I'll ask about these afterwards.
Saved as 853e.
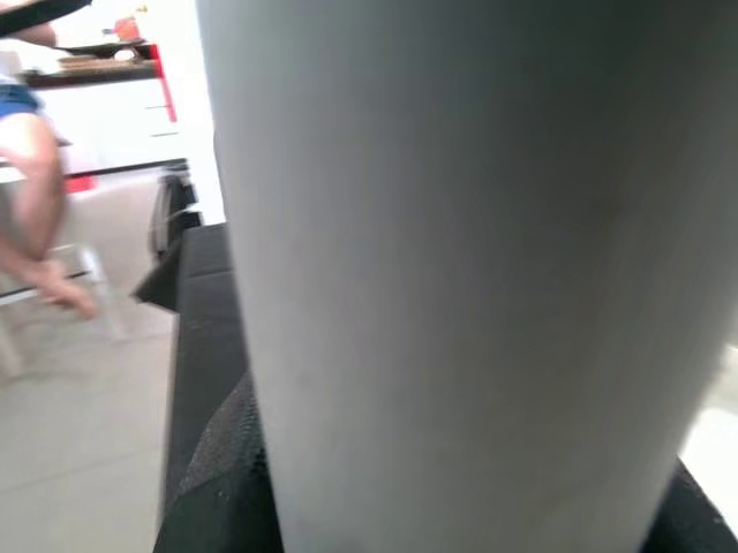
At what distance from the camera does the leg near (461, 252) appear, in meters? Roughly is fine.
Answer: 0.05 m
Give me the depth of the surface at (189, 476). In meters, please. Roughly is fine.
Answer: 0.07 m
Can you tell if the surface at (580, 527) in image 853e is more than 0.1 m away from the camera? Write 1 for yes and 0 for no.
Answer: 0
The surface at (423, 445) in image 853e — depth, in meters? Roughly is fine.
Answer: 0.05 m
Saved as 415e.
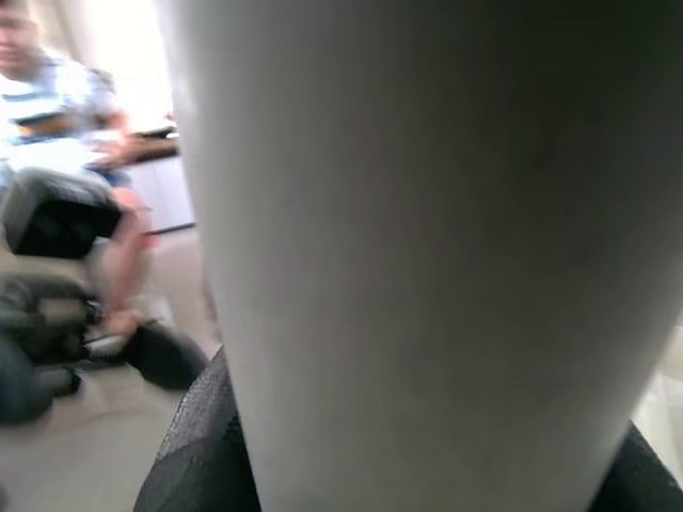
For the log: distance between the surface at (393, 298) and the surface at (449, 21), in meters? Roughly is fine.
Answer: 0.03 m
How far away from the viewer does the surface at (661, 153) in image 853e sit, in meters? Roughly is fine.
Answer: 0.04 m
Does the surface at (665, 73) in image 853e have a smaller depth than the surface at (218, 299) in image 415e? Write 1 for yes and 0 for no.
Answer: 1
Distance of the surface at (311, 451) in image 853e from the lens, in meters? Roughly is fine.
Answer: 0.06 m
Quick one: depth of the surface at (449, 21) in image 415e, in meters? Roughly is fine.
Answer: 0.04 m
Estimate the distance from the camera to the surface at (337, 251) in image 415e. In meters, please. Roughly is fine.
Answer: 0.05 m
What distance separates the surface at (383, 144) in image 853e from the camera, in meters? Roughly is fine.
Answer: 0.05 m
